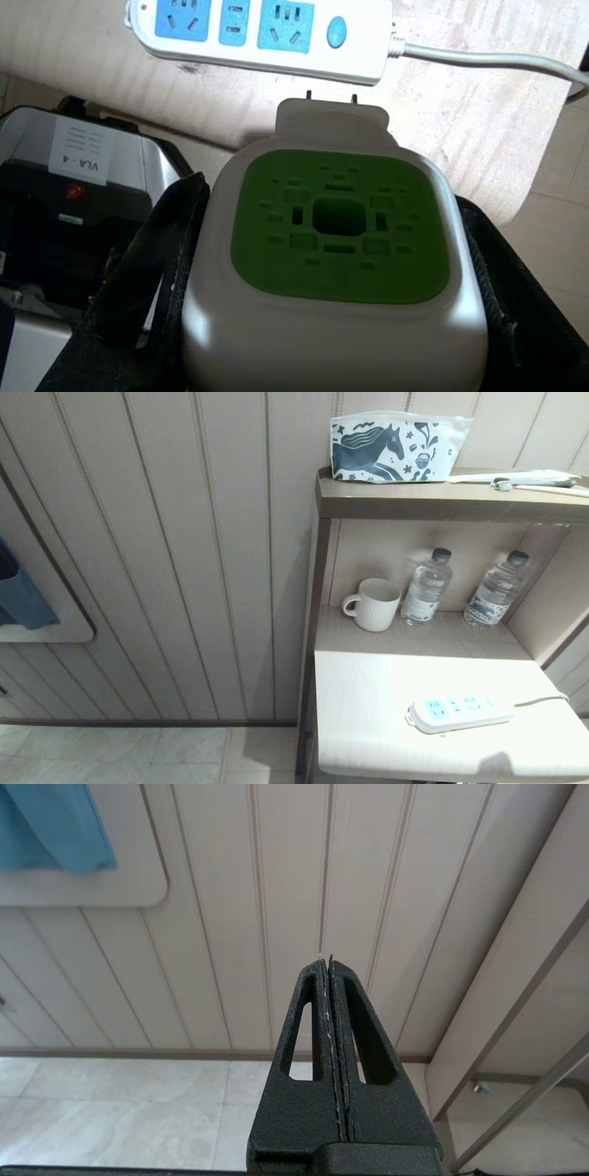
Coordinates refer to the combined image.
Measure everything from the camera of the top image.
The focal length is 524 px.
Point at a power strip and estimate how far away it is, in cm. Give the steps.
Position in the image: (263, 26)
Endpoints: (128, 8), (389, 43)
Apparent size = √((389 − 128)² + (43 − 8)²) = 263 px
Physical size ≈ 17.8 cm
Depth = focal length × physical size / apparent size = 524 × 17.8 / 263 = 35.5 cm
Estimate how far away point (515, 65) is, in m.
0.375
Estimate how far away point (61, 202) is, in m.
0.820
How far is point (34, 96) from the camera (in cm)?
103.2
